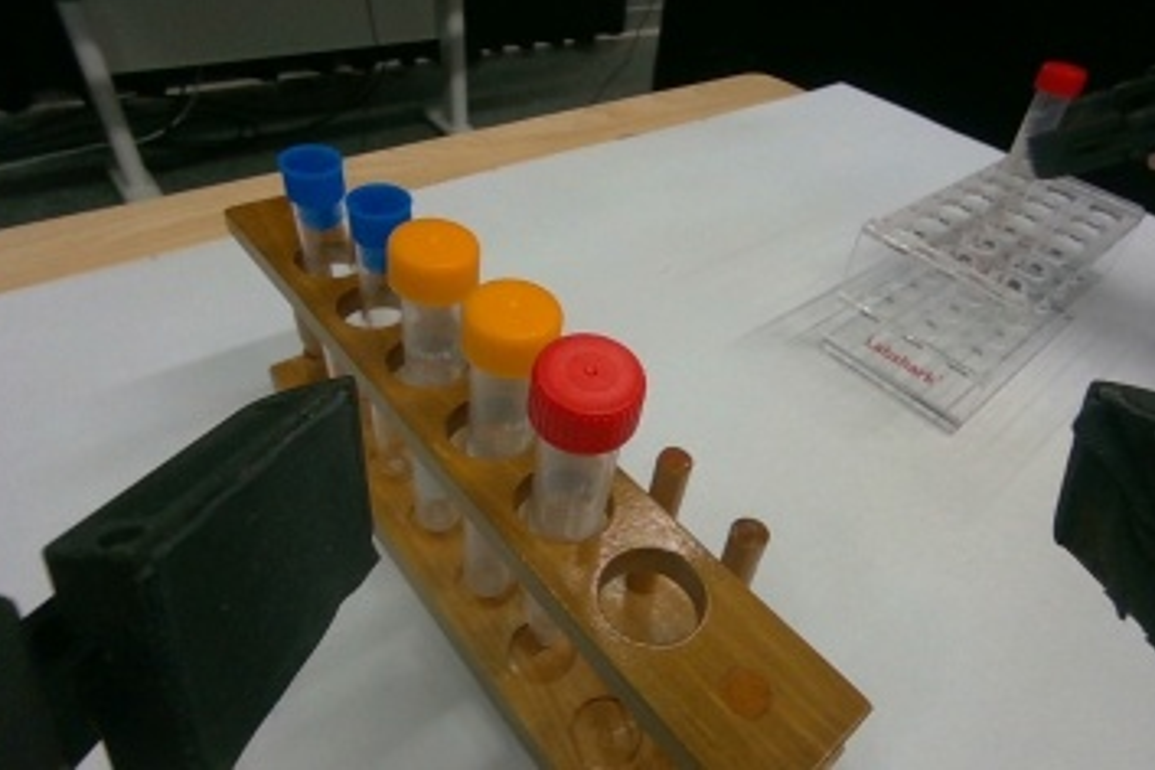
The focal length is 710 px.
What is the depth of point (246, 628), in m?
0.07
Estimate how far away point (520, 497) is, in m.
0.17
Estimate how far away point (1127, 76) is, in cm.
86.6
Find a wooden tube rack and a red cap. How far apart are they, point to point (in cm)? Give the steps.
Wooden tube rack: at (686, 683), depth: about 13.5 cm
Red cap: at (585, 373), depth: about 12.6 cm
Offset in the image plane: about 6.2 cm
Depth offset = 13.5 - 12.6 = 0.9 cm
Total distance = sqrt(offset in the image plane^2 + depth offset^2) = sqrt(6.2^2 + 0.9^2) = 6.3 cm
